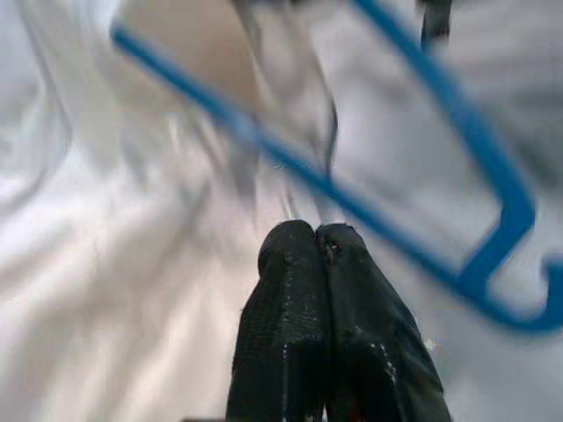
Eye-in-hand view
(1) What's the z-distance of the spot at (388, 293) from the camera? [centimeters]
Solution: Close to 6.4 cm.
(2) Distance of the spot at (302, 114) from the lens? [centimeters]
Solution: That's 22.5 cm.
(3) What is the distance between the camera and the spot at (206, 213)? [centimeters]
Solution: That's 19.9 cm.
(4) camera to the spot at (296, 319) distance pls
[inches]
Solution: About 2.4 in.
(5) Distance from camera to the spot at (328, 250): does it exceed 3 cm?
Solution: yep
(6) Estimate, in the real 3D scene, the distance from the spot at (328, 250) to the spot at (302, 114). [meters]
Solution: I get 0.164 m.
